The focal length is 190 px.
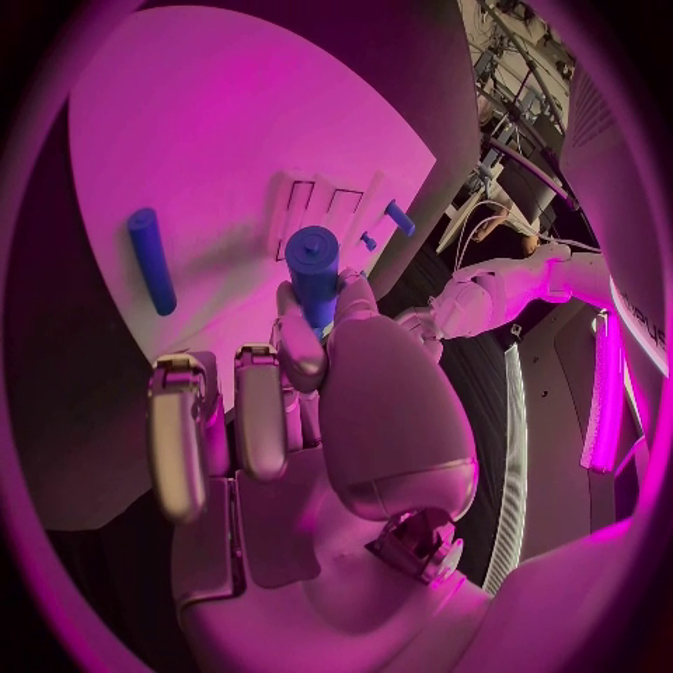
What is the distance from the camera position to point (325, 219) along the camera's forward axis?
139 mm

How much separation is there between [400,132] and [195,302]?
0.731ft

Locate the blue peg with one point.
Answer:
(314, 271)

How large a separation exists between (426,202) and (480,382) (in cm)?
170.0

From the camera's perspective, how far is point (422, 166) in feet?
0.712

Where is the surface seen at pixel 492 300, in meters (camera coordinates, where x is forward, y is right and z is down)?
(0.280, 0.309, -0.053)

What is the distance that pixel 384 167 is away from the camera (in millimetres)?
167

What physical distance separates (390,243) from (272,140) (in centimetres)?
33.2

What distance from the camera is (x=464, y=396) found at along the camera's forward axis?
4.018 ft

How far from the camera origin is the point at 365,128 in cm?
11.5

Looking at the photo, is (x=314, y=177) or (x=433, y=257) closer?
(x=314, y=177)

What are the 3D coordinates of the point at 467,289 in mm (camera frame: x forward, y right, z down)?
(293, 253, -68)

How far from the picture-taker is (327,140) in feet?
0.345

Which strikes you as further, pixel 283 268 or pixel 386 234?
pixel 386 234

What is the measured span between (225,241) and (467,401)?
1655 mm

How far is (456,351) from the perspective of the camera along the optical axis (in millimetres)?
1406

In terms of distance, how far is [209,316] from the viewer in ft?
0.454

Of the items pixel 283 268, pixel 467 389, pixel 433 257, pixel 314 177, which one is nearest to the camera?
pixel 314 177
